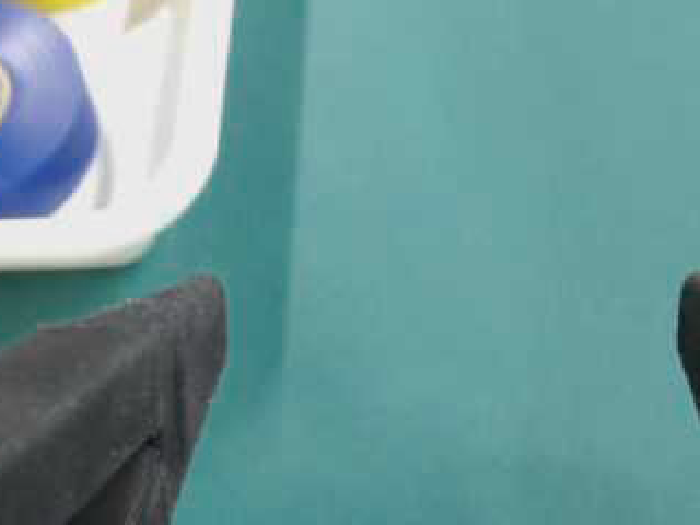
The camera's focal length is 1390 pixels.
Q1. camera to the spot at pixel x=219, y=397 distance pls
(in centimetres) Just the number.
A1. 33.4

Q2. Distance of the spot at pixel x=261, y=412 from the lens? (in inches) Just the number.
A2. 13.0

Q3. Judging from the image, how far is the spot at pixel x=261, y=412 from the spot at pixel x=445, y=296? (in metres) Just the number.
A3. 0.054

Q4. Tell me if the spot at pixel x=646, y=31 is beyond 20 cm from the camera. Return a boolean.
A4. true

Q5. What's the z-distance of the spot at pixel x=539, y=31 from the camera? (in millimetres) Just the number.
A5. 393

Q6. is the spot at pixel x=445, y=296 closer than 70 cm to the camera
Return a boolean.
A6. true

